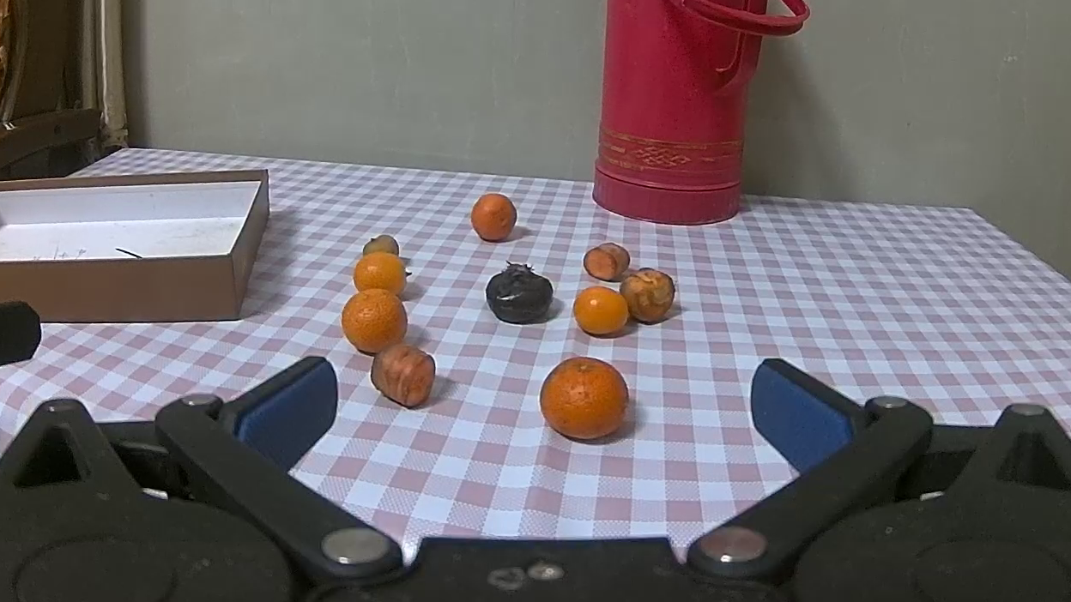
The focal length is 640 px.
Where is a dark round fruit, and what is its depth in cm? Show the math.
Pixel: (517, 293)
Endpoints: (491, 279), (547, 313)
Size in pixels = √((547 - 491)² + (313 - 279)²) = 66 px
True size ≈ 4.2 cm
Distance = focal length · true size / size in pixels = 640 · 4.2 / 66 = 40.7 cm
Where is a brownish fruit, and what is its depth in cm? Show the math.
Pixel: (402, 370)
Endpoints: (373, 358), (432, 388)
Size in pixels = √((432 - 373)² + (388 - 358)²) = 66 px
True size ≈ 3.3 cm
Distance = focal length · true size / size in pixels = 640 · 3.3 / 66 = 32.0 cm
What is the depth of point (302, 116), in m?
0.780
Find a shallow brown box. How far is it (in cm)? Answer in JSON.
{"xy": [87, 273], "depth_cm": 32.9}
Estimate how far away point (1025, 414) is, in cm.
7.6
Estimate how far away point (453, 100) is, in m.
0.747
